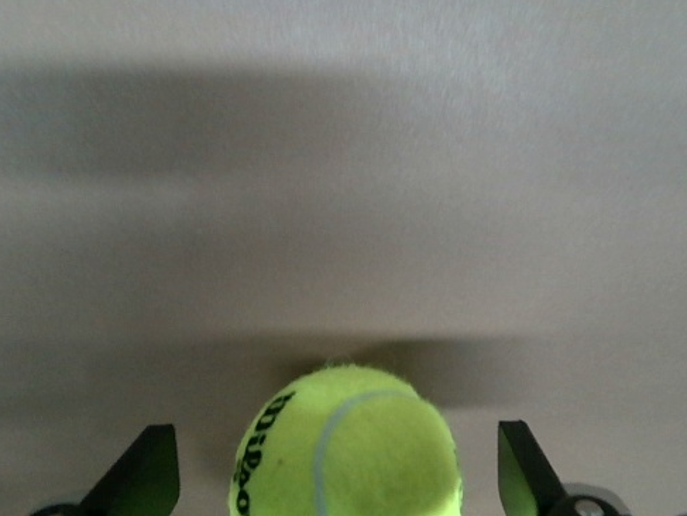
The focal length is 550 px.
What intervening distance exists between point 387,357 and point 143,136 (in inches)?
4.00

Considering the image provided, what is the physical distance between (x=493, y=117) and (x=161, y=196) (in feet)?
0.334

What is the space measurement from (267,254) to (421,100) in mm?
66

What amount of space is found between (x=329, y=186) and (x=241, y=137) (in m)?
0.029

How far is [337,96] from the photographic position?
0.157 m

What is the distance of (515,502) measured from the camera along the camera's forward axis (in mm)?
133

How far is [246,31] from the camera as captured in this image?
15.1 centimetres

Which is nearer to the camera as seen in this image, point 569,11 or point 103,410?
point 569,11

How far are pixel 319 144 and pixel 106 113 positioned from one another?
0.060 m

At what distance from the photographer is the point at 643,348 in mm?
187

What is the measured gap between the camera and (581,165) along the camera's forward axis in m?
0.167

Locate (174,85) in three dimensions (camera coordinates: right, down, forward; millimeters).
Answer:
(-48, -49, 154)

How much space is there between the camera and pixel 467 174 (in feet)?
0.545

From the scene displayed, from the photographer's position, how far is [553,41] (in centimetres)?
15.6

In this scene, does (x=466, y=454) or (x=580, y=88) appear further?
(x=466, y=454)

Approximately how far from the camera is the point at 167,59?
15.2 cm

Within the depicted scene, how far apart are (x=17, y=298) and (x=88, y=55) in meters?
0.075

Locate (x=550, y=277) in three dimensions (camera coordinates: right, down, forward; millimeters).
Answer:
(69, 6, 177)

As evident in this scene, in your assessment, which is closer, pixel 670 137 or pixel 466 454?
pixel 670 137

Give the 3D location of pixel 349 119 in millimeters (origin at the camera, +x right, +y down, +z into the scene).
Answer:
(2, -41, 159)

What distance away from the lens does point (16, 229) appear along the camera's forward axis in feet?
0.536
